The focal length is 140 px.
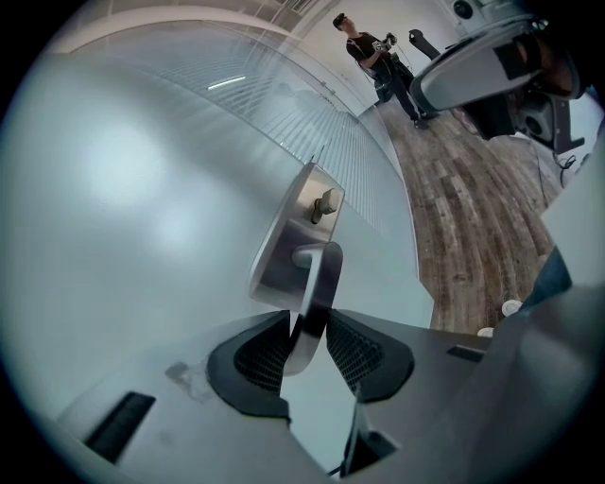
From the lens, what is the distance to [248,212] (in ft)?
0.769

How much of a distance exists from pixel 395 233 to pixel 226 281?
757 mm

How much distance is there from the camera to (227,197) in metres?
0.217

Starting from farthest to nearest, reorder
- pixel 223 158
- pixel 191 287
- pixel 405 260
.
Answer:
pixel 405 260, pixel 223 158, pixel 191 287

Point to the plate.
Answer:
[288, 237]

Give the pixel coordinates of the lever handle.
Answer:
[314,288]

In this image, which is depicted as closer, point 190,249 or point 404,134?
point 190,249

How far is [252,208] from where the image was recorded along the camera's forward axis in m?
0.240

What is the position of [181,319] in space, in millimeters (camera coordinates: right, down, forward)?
(-166, 105, 141)

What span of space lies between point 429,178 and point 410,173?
23.4 cm

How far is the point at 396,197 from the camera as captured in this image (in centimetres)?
85.8

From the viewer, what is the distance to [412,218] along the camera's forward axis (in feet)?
3.333

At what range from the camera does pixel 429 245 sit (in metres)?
0.827

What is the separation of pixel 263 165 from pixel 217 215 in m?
0.139

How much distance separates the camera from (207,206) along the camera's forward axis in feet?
0.641

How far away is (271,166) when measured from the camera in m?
0.278

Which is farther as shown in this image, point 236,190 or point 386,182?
point 386,182

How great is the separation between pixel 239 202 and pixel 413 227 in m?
1.222

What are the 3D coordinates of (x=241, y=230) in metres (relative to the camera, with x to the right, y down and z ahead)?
(-0.104, -0.018, 0.222)
